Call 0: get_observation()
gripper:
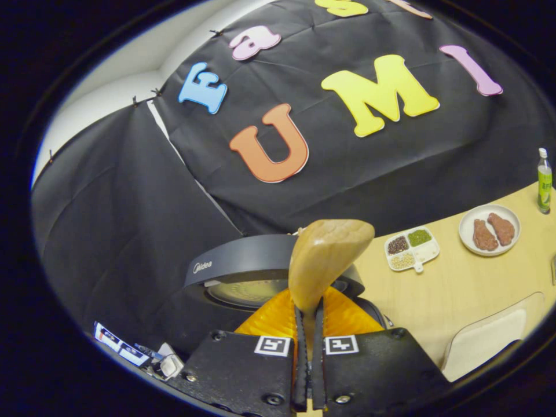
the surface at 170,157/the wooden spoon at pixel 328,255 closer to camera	The wooden spoon at pixel 328,255
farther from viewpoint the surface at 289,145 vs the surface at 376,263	The surface at 289,145
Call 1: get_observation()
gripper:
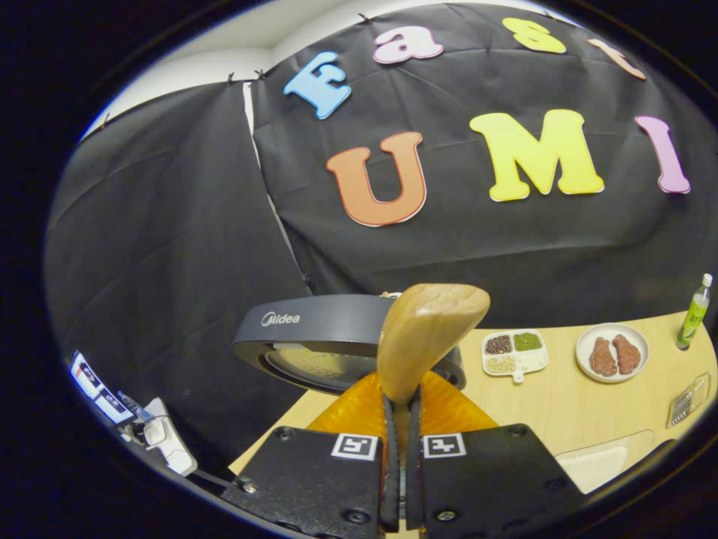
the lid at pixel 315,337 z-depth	11.7 centimeters
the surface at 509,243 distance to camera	58.0 centimeters
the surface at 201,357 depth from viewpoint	93.2 centimeters
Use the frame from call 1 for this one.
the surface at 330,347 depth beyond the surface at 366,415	3.3 centimeters
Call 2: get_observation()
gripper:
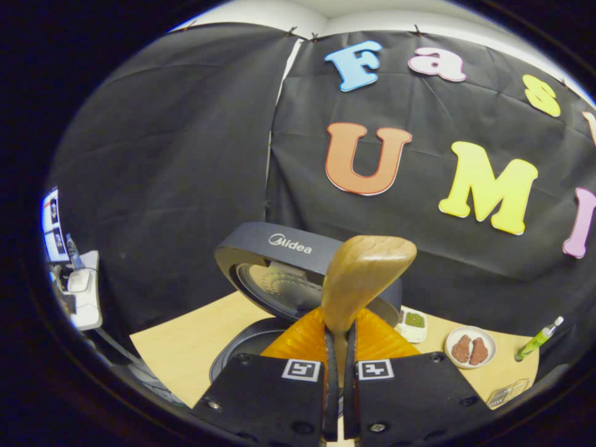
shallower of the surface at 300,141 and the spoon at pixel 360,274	The spoon at pixel 360,274
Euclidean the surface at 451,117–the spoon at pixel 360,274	76.9 centimeters
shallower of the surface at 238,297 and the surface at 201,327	The surface at 201,327
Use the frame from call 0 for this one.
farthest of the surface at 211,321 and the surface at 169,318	The surface at 211,321
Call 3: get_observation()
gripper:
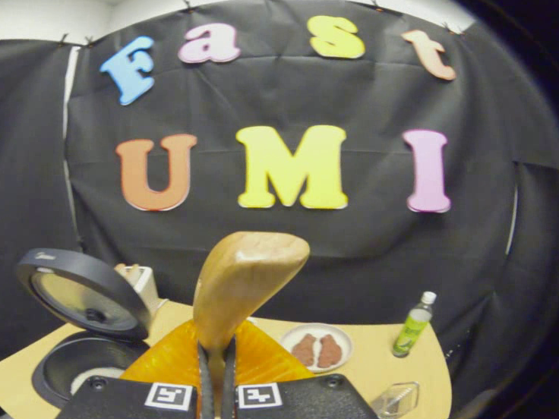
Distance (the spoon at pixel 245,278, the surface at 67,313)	44.1 centimeters
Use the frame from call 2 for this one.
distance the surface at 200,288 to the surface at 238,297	63.1 centimeters
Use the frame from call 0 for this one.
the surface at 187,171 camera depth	75.5 centimeters
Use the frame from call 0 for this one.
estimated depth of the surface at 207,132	68.7 centimeters
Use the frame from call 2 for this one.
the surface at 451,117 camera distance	44.7 centimeters
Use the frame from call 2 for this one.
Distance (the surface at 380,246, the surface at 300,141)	78.1 centimeters
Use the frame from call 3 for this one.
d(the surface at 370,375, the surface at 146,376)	60.5 centimeters
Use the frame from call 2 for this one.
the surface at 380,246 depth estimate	7.9 centimeters
